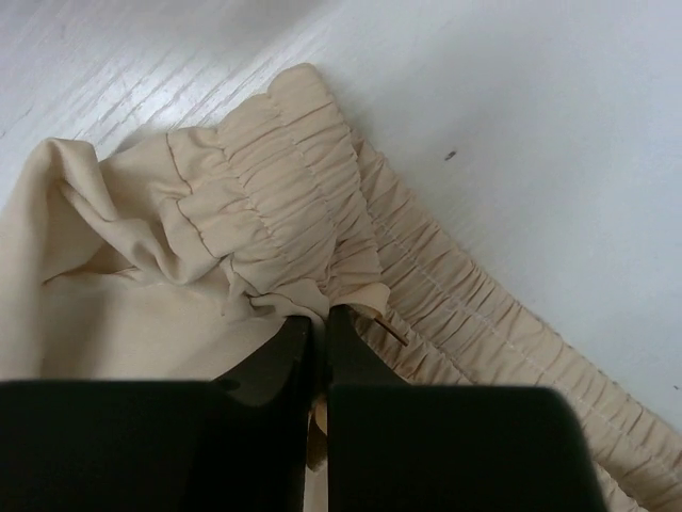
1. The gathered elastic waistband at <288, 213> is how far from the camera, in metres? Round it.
Roughly 0.12 m from the viewpoint.
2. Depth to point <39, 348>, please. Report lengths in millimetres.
It's 131 mm away.
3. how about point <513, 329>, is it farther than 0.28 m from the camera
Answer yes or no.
no
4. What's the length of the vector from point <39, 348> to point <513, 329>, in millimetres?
Close to 162 mm.
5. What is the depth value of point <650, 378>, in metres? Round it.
About 0.17 m.
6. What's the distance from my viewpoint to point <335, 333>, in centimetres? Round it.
Close to 11 cm.
